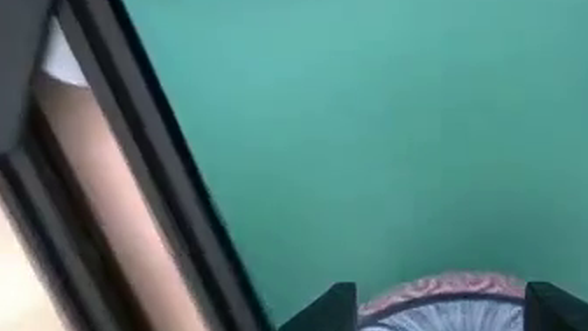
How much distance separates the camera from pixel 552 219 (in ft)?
0.687

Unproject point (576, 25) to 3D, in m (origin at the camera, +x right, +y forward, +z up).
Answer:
(0.105, 0.201, 0.053)

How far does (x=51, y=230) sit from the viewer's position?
0.256 metres

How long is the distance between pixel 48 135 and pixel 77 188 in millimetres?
24

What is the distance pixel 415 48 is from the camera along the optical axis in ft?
0.713

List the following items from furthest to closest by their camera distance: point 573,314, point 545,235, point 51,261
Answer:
1. point 51,261
2. point 545,235
3. point 573,314

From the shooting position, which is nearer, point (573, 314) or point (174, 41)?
point (573, 314)

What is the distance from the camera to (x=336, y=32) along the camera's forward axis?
0.225m

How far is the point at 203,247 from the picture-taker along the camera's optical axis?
240 millimetres

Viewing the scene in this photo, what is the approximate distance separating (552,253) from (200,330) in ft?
0.500

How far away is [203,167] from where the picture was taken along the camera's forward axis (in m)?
0.244

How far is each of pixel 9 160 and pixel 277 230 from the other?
0.113 m

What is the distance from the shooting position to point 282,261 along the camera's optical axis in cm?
23.9

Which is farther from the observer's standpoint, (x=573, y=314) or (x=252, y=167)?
(x=252, y=167)

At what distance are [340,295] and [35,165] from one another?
0.193 meters

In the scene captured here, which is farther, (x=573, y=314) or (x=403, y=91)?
(x=403, y=91)

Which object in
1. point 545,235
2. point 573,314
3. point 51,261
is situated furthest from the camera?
point 51,261

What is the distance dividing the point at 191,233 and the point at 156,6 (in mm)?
91

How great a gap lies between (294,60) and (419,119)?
0.054 metres

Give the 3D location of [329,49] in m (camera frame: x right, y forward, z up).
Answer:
(0.015, 0.226, 0.045)

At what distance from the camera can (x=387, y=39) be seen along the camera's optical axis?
22.0cm

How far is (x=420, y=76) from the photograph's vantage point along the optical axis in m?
0.218

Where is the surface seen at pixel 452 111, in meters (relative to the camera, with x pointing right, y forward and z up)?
(0.062, 0.216, 0.021)
